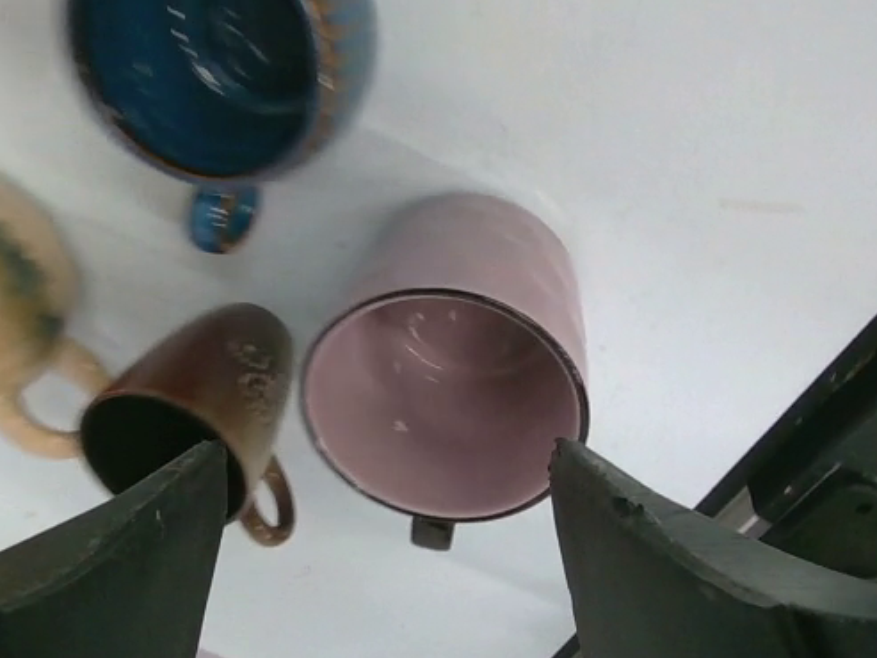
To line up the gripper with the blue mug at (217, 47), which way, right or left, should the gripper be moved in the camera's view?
left
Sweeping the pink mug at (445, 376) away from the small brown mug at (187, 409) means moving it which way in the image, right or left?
right
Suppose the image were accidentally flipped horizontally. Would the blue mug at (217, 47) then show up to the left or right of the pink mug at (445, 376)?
right
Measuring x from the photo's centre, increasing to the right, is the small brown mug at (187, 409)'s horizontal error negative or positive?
negative
